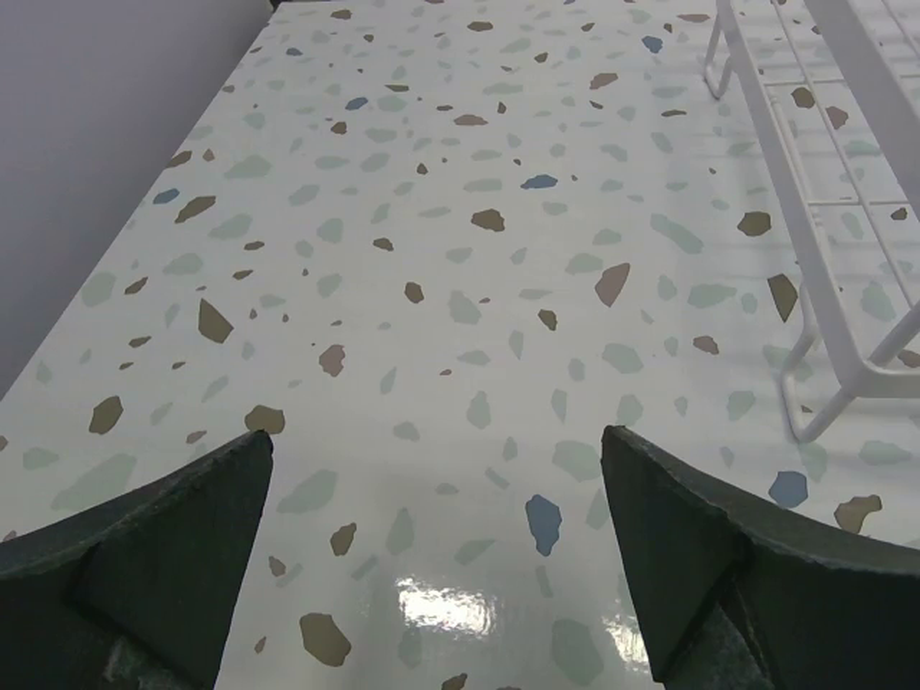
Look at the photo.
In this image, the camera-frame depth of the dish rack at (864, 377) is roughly six inches.
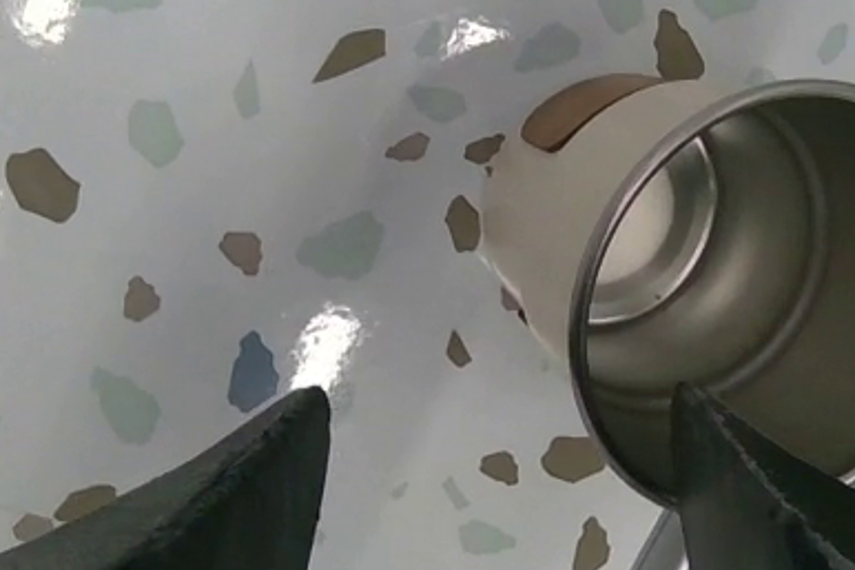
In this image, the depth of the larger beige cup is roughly eight inches.
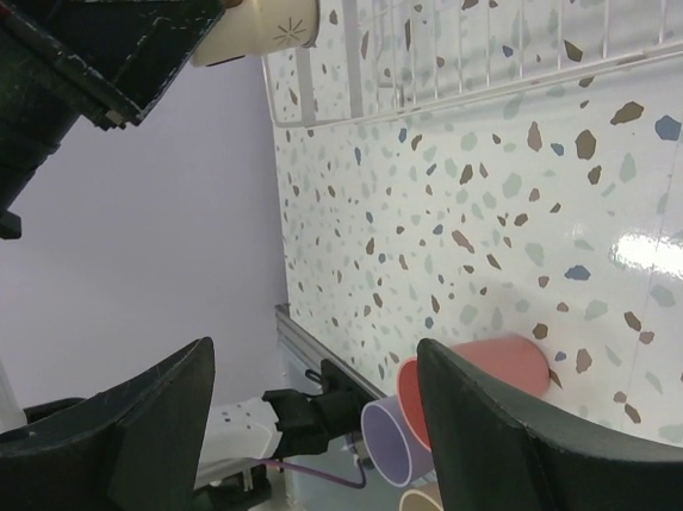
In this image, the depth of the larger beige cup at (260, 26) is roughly eleven inches.
